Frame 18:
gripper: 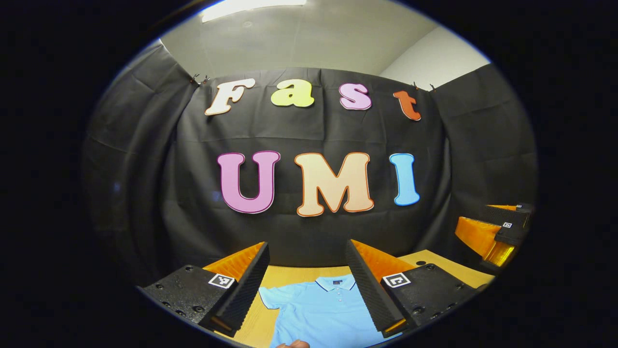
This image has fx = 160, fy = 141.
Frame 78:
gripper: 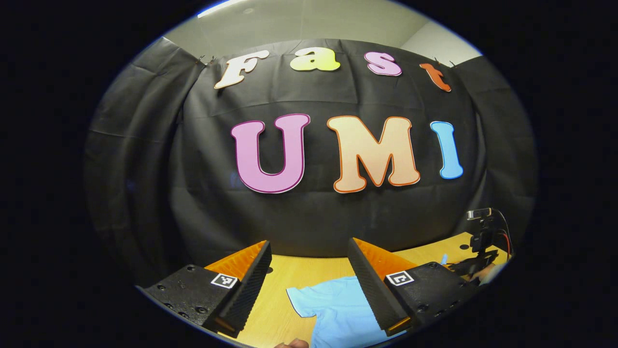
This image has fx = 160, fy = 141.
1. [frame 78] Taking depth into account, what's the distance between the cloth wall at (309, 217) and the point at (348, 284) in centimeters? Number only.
29.1
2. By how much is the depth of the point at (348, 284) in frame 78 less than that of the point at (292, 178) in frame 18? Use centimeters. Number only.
30.2
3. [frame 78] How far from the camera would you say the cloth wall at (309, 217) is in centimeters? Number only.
51.3
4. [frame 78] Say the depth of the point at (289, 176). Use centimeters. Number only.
50.3
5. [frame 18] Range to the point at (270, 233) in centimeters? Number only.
61.0
